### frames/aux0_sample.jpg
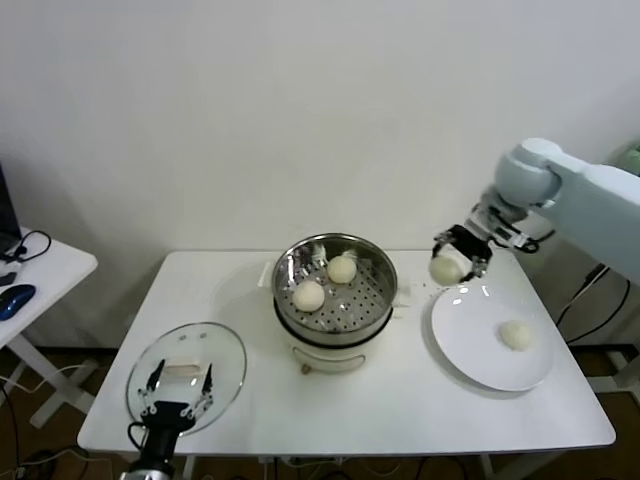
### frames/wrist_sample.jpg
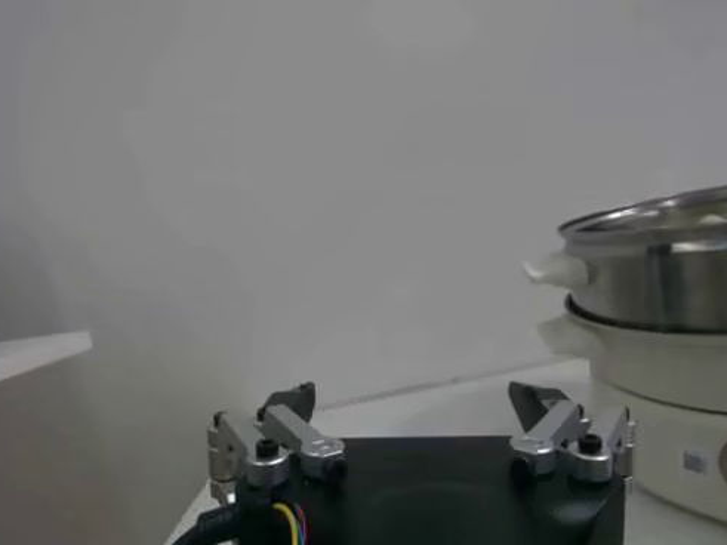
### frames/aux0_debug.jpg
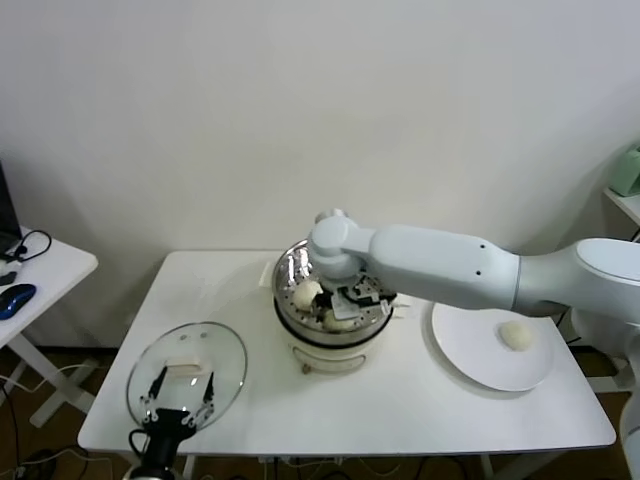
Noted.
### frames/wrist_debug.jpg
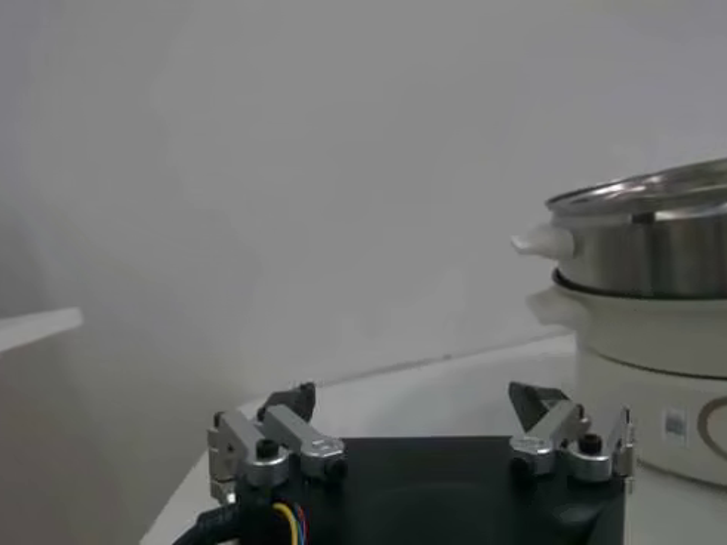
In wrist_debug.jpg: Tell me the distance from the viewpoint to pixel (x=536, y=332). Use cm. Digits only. 72.9
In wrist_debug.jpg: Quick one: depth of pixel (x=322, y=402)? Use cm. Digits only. 68.4
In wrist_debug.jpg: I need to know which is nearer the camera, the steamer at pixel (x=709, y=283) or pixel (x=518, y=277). steamer at pixel (x=709, y=283)
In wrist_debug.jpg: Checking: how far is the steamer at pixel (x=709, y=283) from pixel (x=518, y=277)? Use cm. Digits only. 41.7
